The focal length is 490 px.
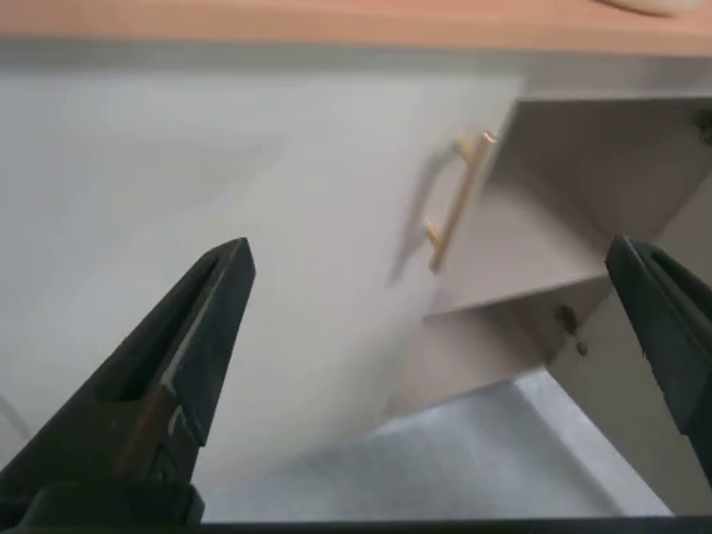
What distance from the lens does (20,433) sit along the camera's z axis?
0.450 m

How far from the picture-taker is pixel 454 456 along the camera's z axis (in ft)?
2.953

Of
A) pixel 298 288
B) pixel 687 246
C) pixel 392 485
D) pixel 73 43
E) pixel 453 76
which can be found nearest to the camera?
pixel 73 43

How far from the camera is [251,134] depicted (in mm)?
298

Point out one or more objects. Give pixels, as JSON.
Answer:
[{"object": "handle", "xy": [463, 199]}]

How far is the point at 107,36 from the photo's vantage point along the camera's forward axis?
0.223m

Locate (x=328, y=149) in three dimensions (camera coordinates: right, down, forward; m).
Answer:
(-0.018, -0.079, 0.330)

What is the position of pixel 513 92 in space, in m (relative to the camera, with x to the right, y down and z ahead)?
(0.119, -0.131, 0.355)

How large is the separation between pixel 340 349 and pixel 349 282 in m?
0.130

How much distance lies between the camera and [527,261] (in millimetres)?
646

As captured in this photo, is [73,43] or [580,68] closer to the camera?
[73,43]

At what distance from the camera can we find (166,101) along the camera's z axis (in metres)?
0.264

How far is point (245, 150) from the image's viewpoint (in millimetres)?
306

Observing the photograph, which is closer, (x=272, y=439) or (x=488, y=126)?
(x=488, y=126)

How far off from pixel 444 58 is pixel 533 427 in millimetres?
866

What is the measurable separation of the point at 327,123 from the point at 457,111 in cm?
10.0

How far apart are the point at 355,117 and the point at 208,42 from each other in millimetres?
102

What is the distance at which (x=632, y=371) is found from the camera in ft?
2.497
